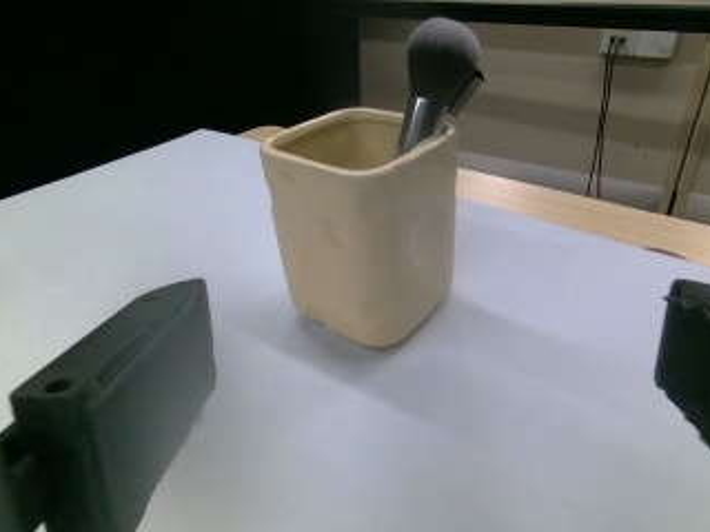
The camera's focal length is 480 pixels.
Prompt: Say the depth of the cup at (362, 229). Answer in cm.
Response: I'd estimate 22.3 cm.

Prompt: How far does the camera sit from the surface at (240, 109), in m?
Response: Roughly 1.166 m from the viewpoint.

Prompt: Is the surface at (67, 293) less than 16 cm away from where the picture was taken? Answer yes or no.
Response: No.

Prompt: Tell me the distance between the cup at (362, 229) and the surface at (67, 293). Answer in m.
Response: I'd say 0.241 m.

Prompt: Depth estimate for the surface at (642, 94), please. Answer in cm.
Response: Approximately 120.1 cm.

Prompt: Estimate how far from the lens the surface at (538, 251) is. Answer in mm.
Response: Depth: 333 mm.

